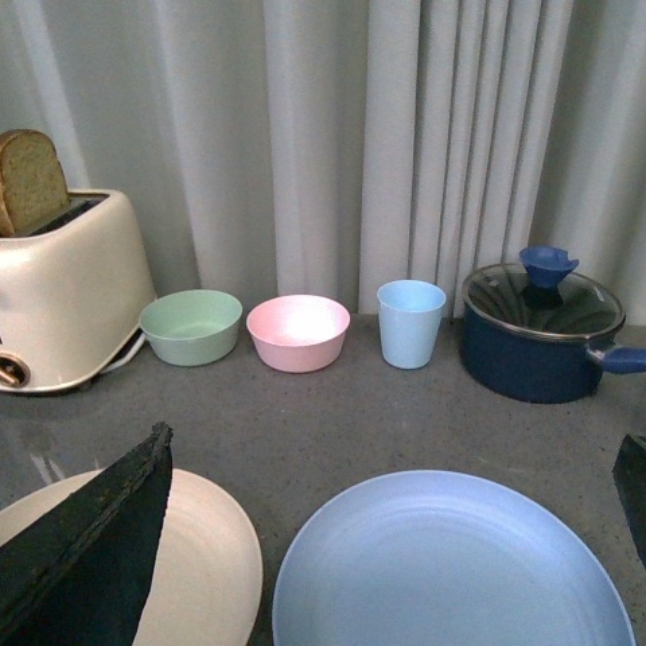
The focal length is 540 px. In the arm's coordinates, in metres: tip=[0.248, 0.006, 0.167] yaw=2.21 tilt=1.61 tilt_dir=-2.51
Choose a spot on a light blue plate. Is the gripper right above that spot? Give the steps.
Light blue plate: pixel (452, 567)
Where the gripper would land: below the picture
Gap right in the picture ~ 0.062 m
Gap up in the picture ~ 0.183 m
Picture right, in the arm's axes = (cos(yaw), sin(yaw)) = (cos(2.21), sin(2.21)) = (-0.597, 0.803)
Picture up, in the arm's axes = (-sin(yaw), cos(yaw)) = (-0.803, -0.597)
Move = gap right * picture right + gap up * picture up = 0.062 * (-0.597, 0.803) + 0.183 * (-0.803, -0.597) = (-0.184, -0.059) m
Goal = tip + move = (0.248, 0.006) + (-0.184, -0.059) = (0.064, -0.053) m
Distance to move = sqrt((-0.184)**2 + (-0.059)**2) = 0.193 m
Lined up (within 0.02 m)? 0.193 >= 0.02, so no
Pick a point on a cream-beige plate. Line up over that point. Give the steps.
Cream-beige plate: pixel (205, 552)
Where the gripper would land: below the picture
Gap right in the picture ~ -0.117 m
Gap up in the picture ~ 0.191 m
Picture right, in the arm's axes = (cos(yaw), sin(yaw)) = (cos(2.21), sin(2.21)) = (-0.597, 0.803)
Picture up, in the arm's axes = (-sin(yaw), cos(yaw)) = (-0.803, -0.597)
Move = gap right * picture right + gap up * picture up = -0.117 * (-0.597, 0.803) + 0.191 * (-0.803, -0.597) = (-0.084, -0.208) m
Goal = tip + move = (0.248, 0.006) + (-0.084, -0.208) = (0.164, -0.202) m
Distance to move = sqrt((-0.084)**2 + (-0.208)**2) = 0.224 m
Already lined up (within 0.02 m)? 0.224 >= 0.02, so no
